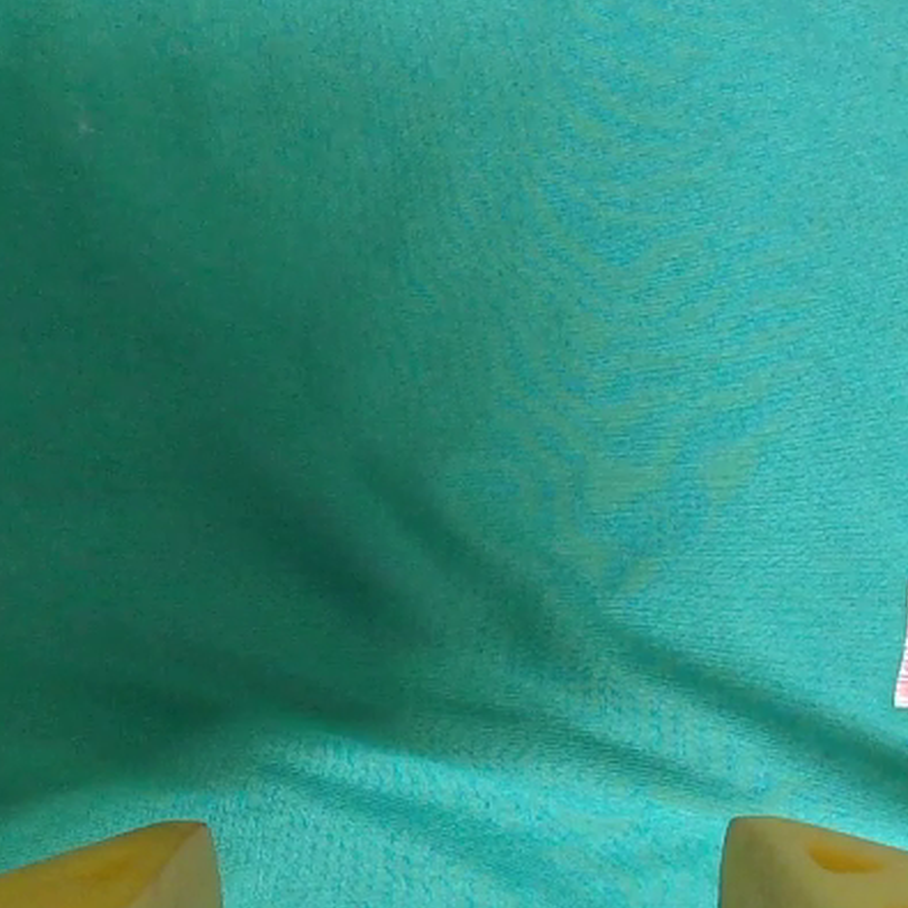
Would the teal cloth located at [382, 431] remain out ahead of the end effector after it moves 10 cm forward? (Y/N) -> N
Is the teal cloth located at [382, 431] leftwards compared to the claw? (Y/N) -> Y
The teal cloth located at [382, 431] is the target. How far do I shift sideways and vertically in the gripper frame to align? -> 1.1 cm left, 3.2 cm up
